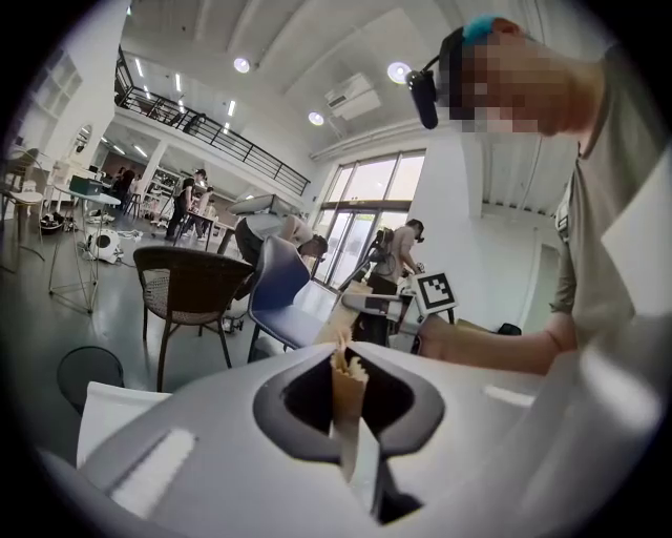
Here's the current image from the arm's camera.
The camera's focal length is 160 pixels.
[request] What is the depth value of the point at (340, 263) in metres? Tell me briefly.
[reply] Looks like 4.20 m.
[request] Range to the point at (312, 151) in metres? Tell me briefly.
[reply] Close to 5.22 m.
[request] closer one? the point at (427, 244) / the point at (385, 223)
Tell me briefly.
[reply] Pretty sure it's the point at (427, 244).
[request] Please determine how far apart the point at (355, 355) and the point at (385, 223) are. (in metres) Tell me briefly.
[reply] They're about 3.82 m apart.
